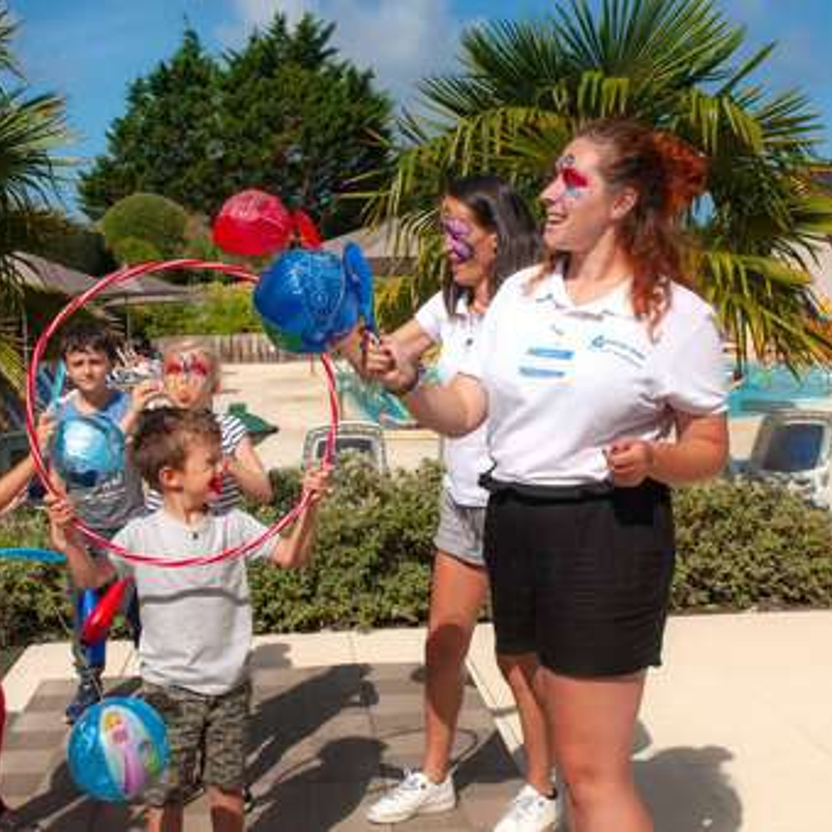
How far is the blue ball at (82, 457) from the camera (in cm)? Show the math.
Endpoints: (49, 451), (125, 451)
True size ≈ 19.3 cm
Size in the image = 125 − 49 = 76 px
Focal length ≈ 1170 px
Depth = focal length × true size / size in the image = 1170 × 19.3 / 76 = 297.1 cm
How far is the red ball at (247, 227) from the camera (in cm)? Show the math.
Endpoints: (212, 225), (293, 225)
True size ≈ 21.1 cm
Size in the image = 293 − 212 = 81 px
Depth = focal length × true size / size in the image = 1170 × 21.1 / 81 = 304.8 cm
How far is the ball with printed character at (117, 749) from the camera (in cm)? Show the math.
Endpoints: (117, 695), (117, 803)
True size ≈ 26.2 cm
Size in the image = 803 − 695 = 108 px
Depth = focal length × true size / size in the image = 1170 × 26.2 / 108 = 283.8 cm
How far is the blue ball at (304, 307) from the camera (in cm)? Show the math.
Endpoints: (304, 248), (304, 354)
True size ≈ 22.6 cm
Size in the image = 354 − 248 = 106 px
Depth = focal length × true size / size in the image = 1170 × 22.6 / 106 = 249.5 cm
